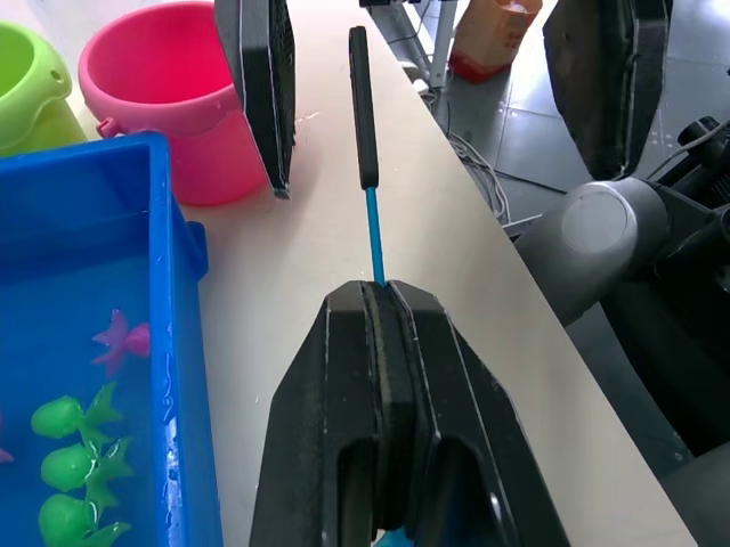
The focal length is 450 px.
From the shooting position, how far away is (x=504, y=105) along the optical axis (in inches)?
47.03

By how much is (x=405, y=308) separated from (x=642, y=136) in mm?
66

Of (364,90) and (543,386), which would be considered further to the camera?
(543,386)

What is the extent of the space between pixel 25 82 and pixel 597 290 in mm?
451

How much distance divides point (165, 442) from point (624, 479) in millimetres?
221

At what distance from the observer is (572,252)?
15.69 inches

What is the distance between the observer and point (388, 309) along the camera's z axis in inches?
2.95

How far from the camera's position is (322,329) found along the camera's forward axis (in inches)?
2.78

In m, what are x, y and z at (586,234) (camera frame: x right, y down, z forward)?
(0.196, -0.038, 0.388)

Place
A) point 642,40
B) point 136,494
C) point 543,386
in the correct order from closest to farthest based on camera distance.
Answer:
point 642,40 → point 136,494 → point 543,386

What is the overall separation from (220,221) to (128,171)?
0.262 feet

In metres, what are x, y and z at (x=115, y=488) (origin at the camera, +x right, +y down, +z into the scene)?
(-0.104, 0.088, 0.185)

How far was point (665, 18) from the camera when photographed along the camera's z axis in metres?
0.085

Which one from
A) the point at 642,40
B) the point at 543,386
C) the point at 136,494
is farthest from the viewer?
the point at 543,386

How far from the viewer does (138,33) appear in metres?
0.270

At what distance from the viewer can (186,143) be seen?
0.785ft

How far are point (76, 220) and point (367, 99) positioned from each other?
0.680 feet

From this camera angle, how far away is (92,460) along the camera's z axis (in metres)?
0.188

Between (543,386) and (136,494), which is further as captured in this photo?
(543,386)

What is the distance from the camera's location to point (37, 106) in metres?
0.227

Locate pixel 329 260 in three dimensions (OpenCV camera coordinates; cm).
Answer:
(-2.2, -1.1, 28.3)

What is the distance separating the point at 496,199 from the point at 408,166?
733mm

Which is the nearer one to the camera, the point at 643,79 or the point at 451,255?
the point at 643,79
